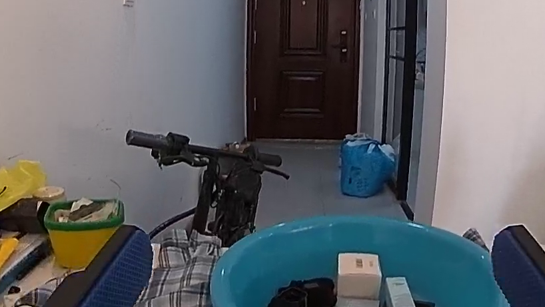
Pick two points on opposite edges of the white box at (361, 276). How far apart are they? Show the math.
Actual size ≈ 5.8 cm
Edge pixels: (337, 275), (381, 277)
Size in the image = √((381 − 337)² + (277 − 275)²) = 44 px
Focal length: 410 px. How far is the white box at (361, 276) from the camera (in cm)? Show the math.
Distance from the camera = focal length × actual size ÷ size in the image = 410 × 5.8 ÷ 44 = 54.0 cm
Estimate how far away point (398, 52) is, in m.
2.977
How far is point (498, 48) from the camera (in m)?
1.683
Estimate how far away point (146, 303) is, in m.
0.461
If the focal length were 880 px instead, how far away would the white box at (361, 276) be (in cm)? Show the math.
Distance from the camera = focal length × actual size ÷ size in the image = 880 × 5.8 ÷ 44 = 116.0 cm
